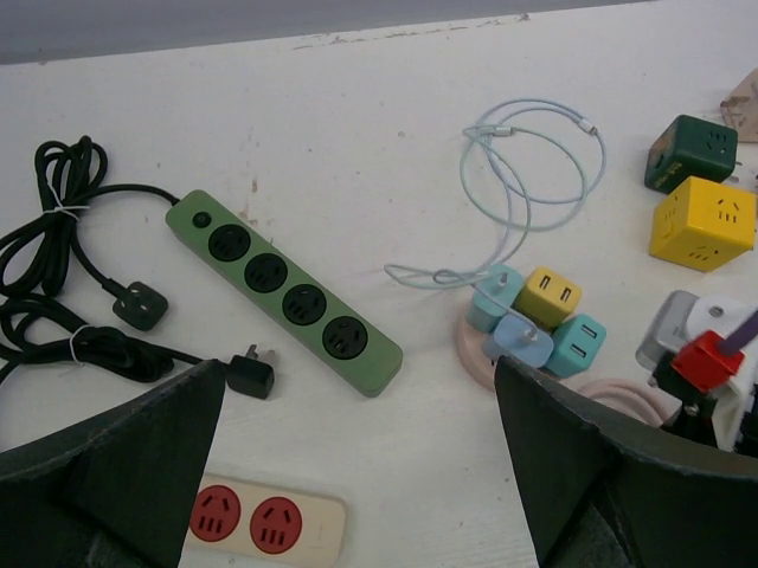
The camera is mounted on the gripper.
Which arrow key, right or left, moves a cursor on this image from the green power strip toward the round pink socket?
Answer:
right
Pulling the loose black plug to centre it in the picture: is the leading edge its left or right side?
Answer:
right
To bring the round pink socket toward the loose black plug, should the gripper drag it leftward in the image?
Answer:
yes
